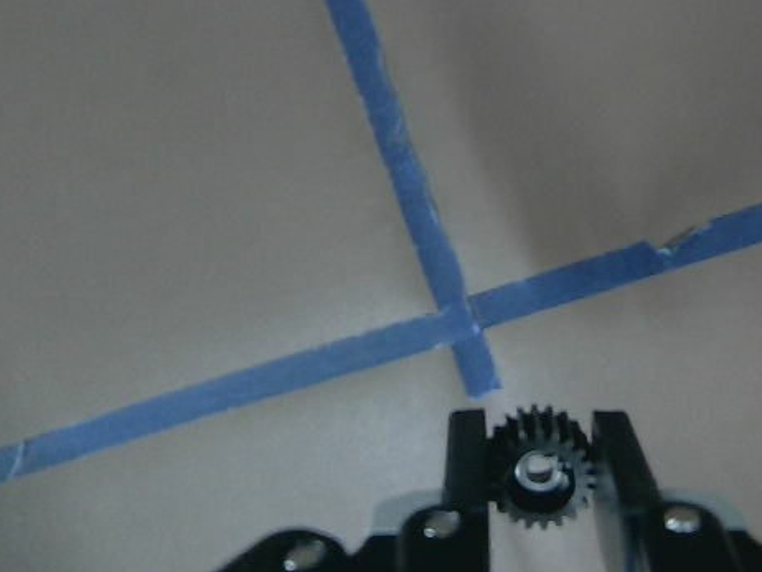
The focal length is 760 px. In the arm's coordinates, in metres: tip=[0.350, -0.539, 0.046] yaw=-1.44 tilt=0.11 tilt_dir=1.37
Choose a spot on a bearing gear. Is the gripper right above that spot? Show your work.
Bearing gear: pixel (536, 482)
Where the gripper would land: (539, 464)
Offset right in the image ≈ 0.000 m
Offset up in the image ≈ -0.001 m
Image right, in the arm's axes = (cos(yaw), sin(yaw)) = (cos(-1.44), sin(-1.44)) = (0.130, -0.991)
Image up, in the arm's axes = (-sin(yaw), cos(yaw)) = (0.991, 0.130)
Move = offset right × image right + offset up × image up = 0.000 × (0.130, -0.991) + (-0.001) × (0.991, 0.130) = (-0.001, 0.000) m
New position = tip + move = (0.350, -0.539) + (-0.001, 0.000) = (0.349, -0.539) m
Length of the move = √((-0.001)² + 0.000²) = 0.001 m
Lined up (within 0.02 m)? 0.001 < 0.02, so yes
